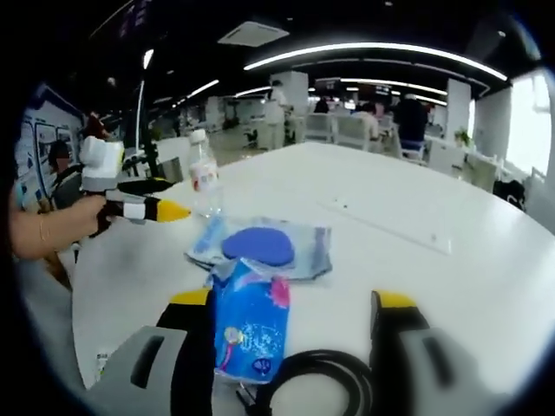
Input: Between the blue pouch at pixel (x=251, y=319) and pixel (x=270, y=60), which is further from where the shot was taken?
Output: The more distant is pixel (x=270, y=60).
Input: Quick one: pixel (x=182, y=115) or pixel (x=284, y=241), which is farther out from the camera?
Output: Pixel (x=182, y=115) is the farther one.
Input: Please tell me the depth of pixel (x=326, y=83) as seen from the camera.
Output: Pixel (x=326, y=83) sits about 2.76 m away.
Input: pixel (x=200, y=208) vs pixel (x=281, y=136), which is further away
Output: That's pixel (x=281, y=136).
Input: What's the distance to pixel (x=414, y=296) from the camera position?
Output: Somewhere near 0.18 m.
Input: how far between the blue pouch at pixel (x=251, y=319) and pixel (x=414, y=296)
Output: They're about 0.20 m apart.
